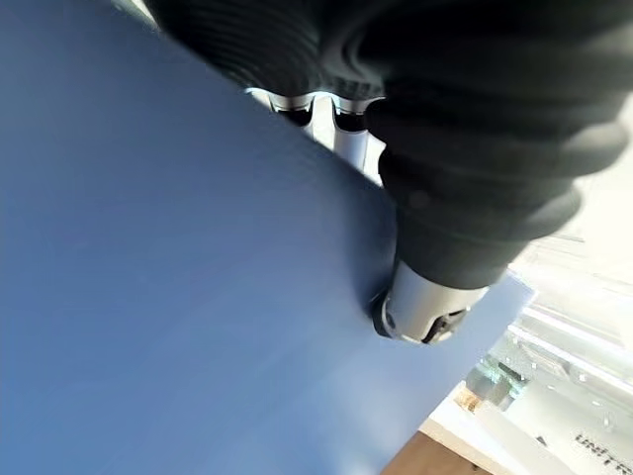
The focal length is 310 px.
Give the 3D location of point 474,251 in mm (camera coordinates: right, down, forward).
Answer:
(34, -1, 70)

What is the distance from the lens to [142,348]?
0.08 metres

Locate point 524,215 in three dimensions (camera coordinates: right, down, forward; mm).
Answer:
(40, -8, 62)

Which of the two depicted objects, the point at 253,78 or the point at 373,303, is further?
the point at 373,303

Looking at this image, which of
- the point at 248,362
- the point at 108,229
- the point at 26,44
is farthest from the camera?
the point at 248,362

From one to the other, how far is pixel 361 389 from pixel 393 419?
3.8 cm

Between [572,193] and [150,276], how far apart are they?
3.99 inches

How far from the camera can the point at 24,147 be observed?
0.202 ft

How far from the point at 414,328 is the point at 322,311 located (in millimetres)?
29

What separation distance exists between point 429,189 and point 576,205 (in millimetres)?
35

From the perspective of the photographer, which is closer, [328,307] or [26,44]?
[26,44]

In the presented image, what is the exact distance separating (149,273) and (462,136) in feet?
0.26

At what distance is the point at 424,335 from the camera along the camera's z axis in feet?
0.30

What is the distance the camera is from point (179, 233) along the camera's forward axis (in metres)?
0.09

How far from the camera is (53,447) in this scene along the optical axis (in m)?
0.08

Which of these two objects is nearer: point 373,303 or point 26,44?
point 26,44

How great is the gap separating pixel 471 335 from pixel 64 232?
152mm

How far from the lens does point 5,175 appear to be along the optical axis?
0.06 metres

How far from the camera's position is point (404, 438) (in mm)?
165

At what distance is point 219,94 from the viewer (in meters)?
0.07

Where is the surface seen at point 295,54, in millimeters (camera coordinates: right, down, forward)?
(-7, -47, 73)

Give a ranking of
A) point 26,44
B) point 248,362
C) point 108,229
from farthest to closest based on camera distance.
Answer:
1. point 248,362
2. point 108,229
3. point 26,44

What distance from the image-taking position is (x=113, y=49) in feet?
0.20
